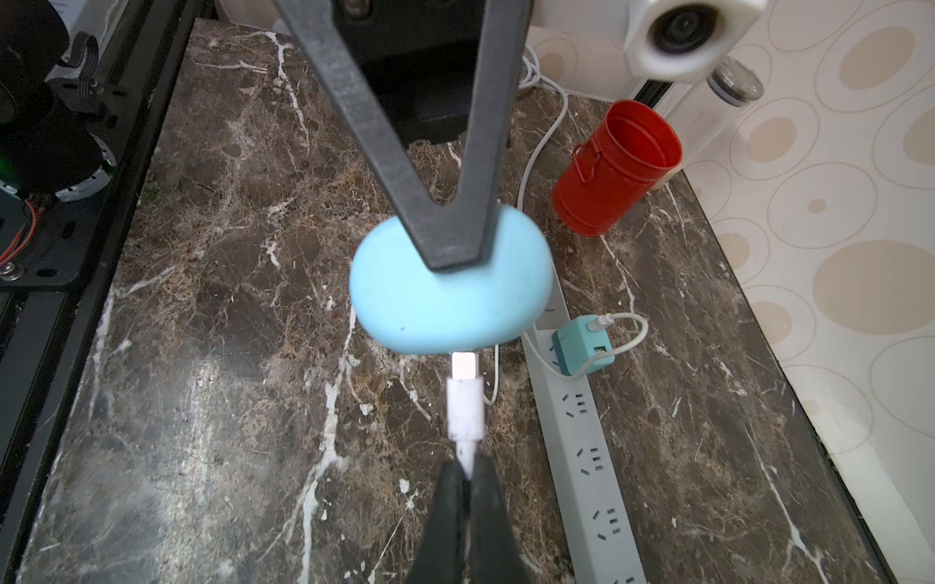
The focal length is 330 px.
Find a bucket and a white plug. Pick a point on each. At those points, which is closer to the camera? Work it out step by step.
Bucket: at (602, 159), depth ≈ 34.3 cm
White plug: at (465, 384), depth ≈ 9.7 cm
Comparison: 9.7 < 34.3
Answer: white plug
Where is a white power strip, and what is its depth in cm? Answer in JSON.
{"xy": [602, 546], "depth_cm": 24.8}
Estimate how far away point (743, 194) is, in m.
0.508
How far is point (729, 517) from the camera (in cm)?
32.1
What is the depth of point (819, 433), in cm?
42.1
